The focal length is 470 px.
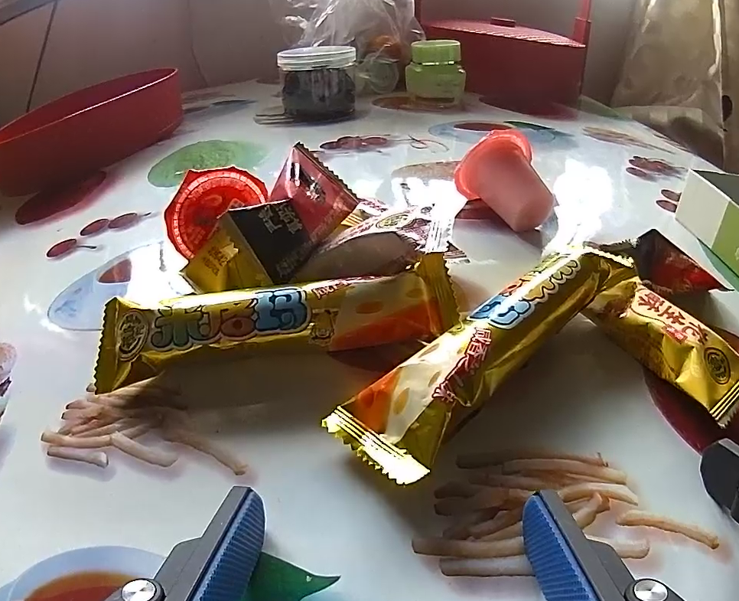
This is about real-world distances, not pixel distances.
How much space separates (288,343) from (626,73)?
0.834 metres

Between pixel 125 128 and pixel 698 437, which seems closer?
pixel 698 437

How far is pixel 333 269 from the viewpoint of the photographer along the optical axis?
0.560 feet

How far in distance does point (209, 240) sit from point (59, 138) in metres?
0.247

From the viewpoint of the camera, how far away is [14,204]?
1.020ft

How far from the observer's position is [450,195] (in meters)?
0.260

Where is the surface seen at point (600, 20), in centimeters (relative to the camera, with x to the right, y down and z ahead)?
(39.2, -51.8, 65.6)

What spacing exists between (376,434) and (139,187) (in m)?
0.264

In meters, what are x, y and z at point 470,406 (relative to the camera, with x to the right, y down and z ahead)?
(0.028, 0.030, 0.128)

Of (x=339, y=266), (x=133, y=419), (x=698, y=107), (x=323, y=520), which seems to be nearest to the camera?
(x=323, y=520)

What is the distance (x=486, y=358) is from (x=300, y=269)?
7.7 centimetres

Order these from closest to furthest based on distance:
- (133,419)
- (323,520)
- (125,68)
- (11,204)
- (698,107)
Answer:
(323,520)
(133,419)
(11,204)
(125,68)
(698,107)

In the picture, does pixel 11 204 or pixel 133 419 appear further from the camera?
pixel 11 204

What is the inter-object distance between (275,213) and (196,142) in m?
0.247

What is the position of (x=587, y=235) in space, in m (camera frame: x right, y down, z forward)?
(0.114, -0.038, 0.230)

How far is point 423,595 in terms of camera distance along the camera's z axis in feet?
0.320

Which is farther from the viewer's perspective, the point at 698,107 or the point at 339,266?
the point at 698,107

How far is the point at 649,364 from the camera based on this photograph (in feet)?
0.495

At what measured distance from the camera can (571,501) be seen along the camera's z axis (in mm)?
115

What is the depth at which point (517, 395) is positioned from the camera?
0.482ft

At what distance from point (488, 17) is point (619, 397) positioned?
673 mm

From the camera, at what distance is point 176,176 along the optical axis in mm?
302

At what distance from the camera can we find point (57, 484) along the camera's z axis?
121 mm
